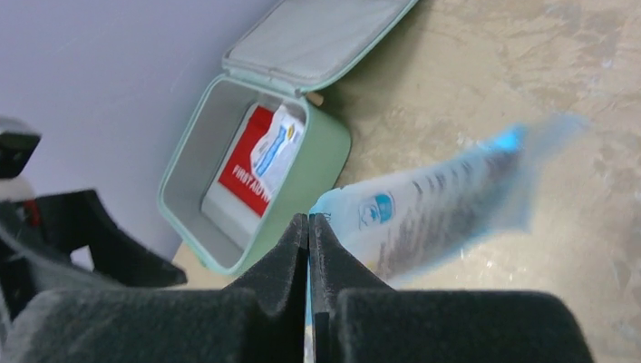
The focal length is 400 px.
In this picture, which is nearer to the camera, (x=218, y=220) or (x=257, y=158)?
(x=257, y=158)

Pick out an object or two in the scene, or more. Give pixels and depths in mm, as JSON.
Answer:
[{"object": "red pouch", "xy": [238, 169], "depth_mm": 579}, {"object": "mint-green medicine kit", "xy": [320, 155], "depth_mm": 449}, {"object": "light-blue packet", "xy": [428, 199], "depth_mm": 192}]

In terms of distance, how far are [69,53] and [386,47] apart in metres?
0.415

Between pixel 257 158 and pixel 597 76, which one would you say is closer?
pixel 597 76

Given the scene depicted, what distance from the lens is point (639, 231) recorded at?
287 millimetres

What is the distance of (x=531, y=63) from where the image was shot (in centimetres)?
37.4

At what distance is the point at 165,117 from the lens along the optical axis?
24.18 inches

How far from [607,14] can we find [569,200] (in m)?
0.169

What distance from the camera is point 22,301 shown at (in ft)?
0.791

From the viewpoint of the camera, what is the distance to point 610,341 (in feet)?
0.916

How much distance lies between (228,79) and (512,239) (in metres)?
0.423

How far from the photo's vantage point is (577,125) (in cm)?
33.4

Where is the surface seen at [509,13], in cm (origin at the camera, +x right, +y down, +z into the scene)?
(19.4, -17.3, 40.5)

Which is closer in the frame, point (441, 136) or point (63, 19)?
point (441, 136)

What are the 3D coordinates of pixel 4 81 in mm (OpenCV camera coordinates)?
(-394, -125, 477)

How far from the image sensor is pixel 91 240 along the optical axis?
1.063 ft

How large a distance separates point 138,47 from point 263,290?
0.578m

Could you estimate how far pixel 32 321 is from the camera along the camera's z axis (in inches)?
1.27
